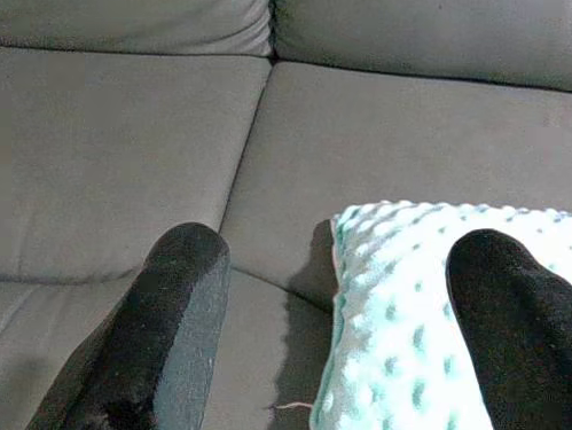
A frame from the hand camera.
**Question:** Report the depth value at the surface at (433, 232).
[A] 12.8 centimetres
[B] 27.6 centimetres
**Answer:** B

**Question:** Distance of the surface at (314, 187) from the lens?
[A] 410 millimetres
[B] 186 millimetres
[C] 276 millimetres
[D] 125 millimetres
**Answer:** A

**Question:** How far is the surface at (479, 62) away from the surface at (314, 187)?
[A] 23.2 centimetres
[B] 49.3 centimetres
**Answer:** A

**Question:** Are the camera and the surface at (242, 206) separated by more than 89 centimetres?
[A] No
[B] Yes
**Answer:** A

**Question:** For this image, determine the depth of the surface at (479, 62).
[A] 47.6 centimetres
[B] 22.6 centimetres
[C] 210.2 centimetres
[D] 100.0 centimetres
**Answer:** A

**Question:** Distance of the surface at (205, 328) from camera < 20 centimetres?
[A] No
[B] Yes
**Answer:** B

